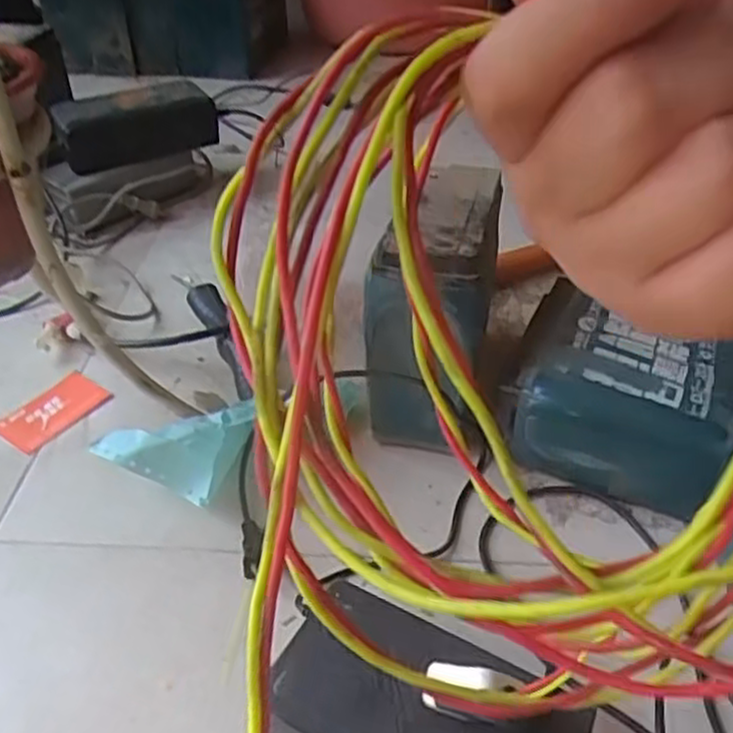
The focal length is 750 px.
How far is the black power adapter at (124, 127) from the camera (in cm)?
89.6
